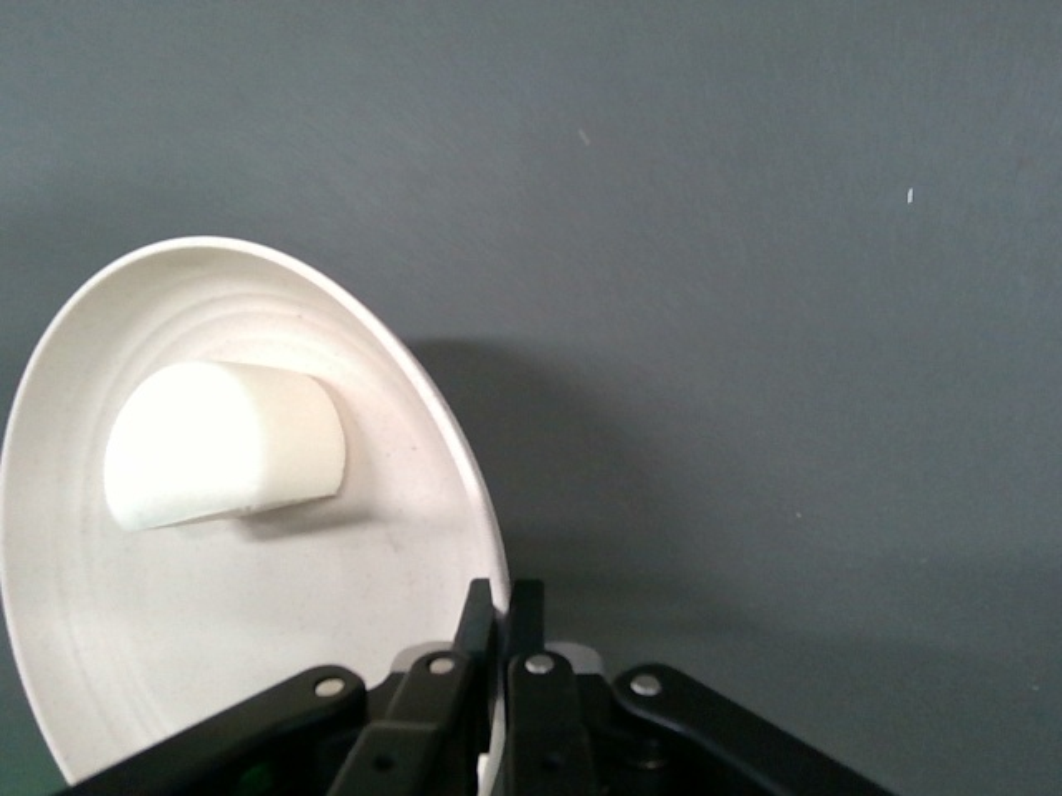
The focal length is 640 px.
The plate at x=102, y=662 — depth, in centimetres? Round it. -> 20
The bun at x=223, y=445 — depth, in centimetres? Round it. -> 15
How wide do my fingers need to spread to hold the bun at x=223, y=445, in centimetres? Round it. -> 4
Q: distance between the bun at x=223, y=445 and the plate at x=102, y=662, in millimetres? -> 106
